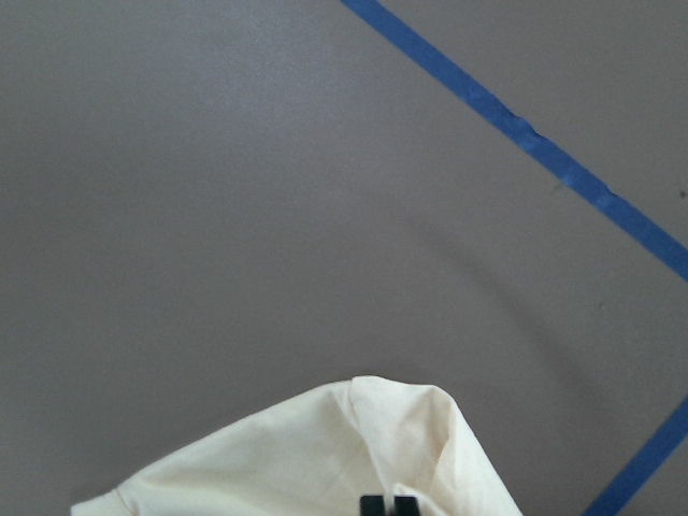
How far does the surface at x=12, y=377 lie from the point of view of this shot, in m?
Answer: 0.226 m
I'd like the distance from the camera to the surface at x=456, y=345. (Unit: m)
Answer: 0.207 m
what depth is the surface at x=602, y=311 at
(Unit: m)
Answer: 0.202 m
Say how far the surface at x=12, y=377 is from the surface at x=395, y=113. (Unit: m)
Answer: 0.210 m
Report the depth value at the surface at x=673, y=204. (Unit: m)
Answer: 0.200 m
